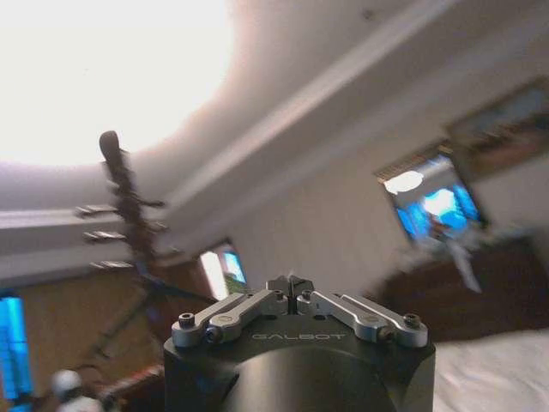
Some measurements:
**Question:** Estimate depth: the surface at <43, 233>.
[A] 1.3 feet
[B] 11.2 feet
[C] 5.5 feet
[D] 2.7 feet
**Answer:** [B]

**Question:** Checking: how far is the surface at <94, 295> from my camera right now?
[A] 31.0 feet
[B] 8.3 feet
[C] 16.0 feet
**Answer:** [C]

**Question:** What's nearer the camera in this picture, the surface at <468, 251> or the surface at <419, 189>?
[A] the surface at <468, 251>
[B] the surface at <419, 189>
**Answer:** [A]

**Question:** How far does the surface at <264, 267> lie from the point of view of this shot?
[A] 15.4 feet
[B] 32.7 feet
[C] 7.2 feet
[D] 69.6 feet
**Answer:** [A]

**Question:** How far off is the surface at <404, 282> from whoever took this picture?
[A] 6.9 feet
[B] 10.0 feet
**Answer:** [B]

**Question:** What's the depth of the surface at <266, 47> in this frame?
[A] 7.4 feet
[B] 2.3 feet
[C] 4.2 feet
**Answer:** [A]

